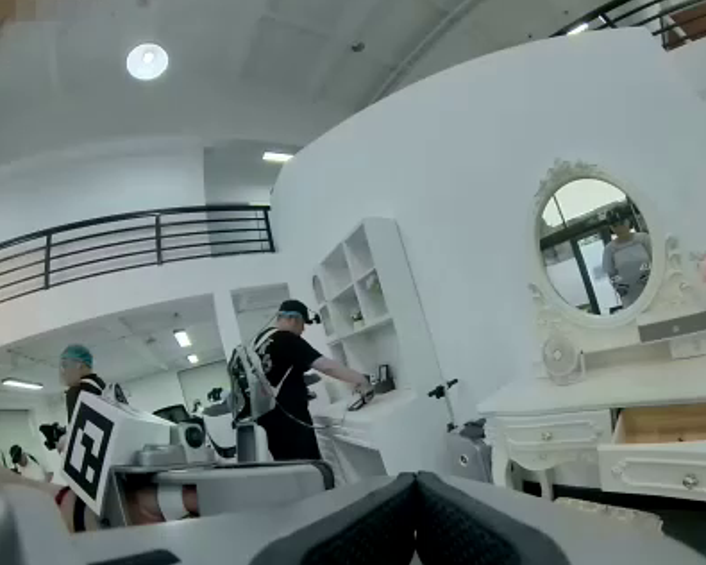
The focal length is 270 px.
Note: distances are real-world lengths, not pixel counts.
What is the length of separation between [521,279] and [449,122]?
0.972 meters

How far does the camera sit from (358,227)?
1779mm

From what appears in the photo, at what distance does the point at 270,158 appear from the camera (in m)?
4.962

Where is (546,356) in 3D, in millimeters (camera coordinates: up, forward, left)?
(-256, 811, -713)

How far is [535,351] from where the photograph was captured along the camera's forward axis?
3.406 ft

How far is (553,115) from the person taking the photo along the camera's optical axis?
35.73 inches

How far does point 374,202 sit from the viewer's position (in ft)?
6.665

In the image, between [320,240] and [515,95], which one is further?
[320,240]

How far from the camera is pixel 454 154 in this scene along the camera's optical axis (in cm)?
138.6

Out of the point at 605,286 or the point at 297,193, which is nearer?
the point at 605,286

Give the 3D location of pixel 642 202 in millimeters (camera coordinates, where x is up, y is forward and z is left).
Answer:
(358, 640, -998)

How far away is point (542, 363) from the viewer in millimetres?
888

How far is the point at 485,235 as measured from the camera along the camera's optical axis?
1261 mm

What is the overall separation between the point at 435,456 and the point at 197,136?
5565 mm

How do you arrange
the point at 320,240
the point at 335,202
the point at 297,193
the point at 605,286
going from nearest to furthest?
the point at 605,286
the point at 335,202
the point at 320,240
the point at 297,193

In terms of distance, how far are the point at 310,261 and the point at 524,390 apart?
257.6 centimetres

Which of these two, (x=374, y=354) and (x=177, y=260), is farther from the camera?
(x=177, y=260)

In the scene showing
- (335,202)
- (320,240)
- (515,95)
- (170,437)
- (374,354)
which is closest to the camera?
(170,437)

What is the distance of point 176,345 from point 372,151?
14.221ft

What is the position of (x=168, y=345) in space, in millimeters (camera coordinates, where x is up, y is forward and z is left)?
(-922, 4236, 3138)

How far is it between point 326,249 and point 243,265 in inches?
61.06

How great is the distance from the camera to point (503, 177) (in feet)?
3.768

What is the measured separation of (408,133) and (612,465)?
193.2 cm
